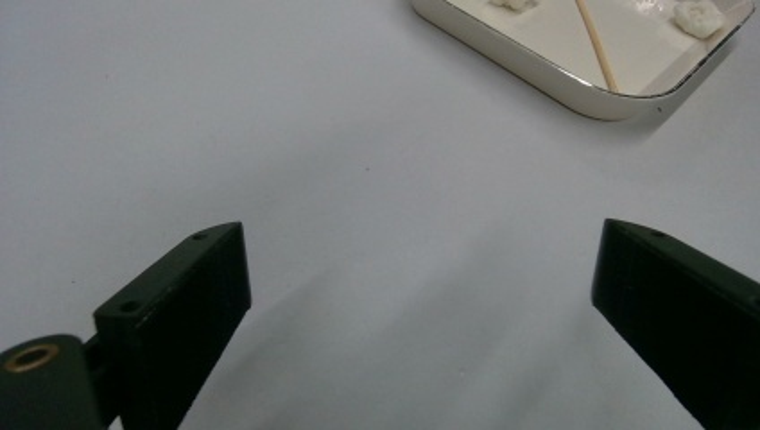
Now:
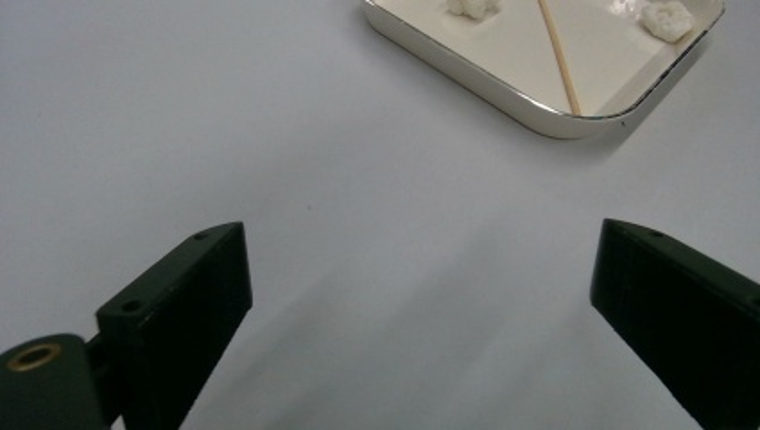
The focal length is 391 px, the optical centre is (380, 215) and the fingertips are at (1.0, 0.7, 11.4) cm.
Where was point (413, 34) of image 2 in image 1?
[458, 16]
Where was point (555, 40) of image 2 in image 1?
[591, 31]
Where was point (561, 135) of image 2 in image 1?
[601, 115]
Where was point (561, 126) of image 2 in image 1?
[602, 105]
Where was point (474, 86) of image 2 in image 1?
[517, 67]
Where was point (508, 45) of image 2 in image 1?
[547, 34]
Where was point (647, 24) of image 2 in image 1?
[679, 21]
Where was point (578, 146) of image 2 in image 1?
[617, 127]
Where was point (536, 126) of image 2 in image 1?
[577, 106]
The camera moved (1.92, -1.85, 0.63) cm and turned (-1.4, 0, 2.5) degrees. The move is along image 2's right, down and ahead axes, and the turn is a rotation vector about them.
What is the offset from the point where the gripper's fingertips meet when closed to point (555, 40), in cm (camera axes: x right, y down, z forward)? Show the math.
Match in image 1: (591, 31)
Lens distortion: small
With the camera's turn undone = (591, 31) rotated by (1.4, 0, -2.5) degrees = (585, 10)
Disparity in x = 585 - 555 = 30 px
Pixels from centre = 585 - 380 = 205 px
Depth = (focal length * move right - pixels from centre * move ahead) / disparity = (391 * 1.92 - 205 * 0.63) / 30 = (750.72 - 129.15) / 30 = 621.57 / 30 = 20.7 cm
Right of the camera: about 9.4 cm
Down from the camera: about -9.4 cm
From the fingertips = (right, down, depth) - fingertips = (9.4, -9.4, 20.7) - (1.0, 0.7, 11.4) = (8.4, -10.1, 9.3) cm
Would the fingertips close on that exact spot? no
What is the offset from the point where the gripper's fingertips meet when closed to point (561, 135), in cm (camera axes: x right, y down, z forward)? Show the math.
Match in image 1: (601, 115)
Lens distortion: small
With the camera's turn undone = (601, 115) rotated by (1.4, 0, -2.5) degrees = (598, 95)
Disparity in y = 95 - 135 = -40 px
Pixels from centre = 95 - 215 = -120 px
Depth = (focal length * move down - pixels from centre * move ahead) / disparity = (391 * (-1.85) - (-120) * 0.63) / (-40) = (-723.35 - (-75.6)) / (-40) = -647.75 / (-40) = 16.2 cm
Right of the camera = (x - centre x) * depth / focal length = (561 - 380) * 16.2 / 391 = 7.5 cm
Down from the camera = (y - centre y) * depth / focal length = (135 - 215) * 16.2 / 391 = -3.3 cm
From the fingertips = (right, down, depth) - fingertips = (7.5, -3.3, 16.2) - (1.0, 0.7, 11.4) = (6.5, -4.0, 4.8) cm
Would the fingertips close on that exact spot? no
